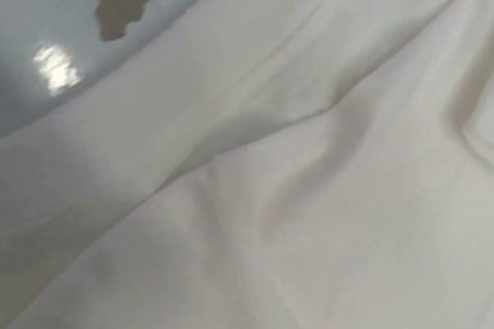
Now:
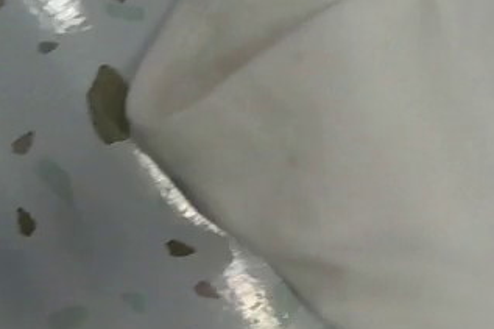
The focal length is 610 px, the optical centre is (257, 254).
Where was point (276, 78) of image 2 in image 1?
[49, 306]
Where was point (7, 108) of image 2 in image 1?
out of view
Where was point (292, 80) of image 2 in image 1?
[68, 304]
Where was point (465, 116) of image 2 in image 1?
[274, 287]
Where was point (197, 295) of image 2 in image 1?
out of view
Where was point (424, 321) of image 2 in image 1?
out of view
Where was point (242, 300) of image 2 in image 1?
out of view
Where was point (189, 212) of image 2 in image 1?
out of view
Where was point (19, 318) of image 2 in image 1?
out of view
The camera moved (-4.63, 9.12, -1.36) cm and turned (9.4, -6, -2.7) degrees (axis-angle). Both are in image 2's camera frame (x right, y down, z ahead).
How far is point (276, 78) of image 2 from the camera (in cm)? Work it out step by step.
Same point in image 1: (49, 306)
Lens distortion: small
Without the rotation = (49, 306) rotated by (-9.4, 6, 2.7) degrees = (109, 398)
Shift in y = 398 - 78 = 320 px
Pixels from centre = 398 - 254 = 144 px
Depth = (focal length * move down - pixels from centre * move ahead) / shift = (610 * 9.12 - 144 * (-1.36)) / 320 = (5563.2 - (-195.84)) / 320 = 5759.04 / 320 = 18.0 cm
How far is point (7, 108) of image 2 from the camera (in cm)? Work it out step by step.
Same point in image 1: out of view, so can't triangulate
Depth by eye ≈ 16.0 cm
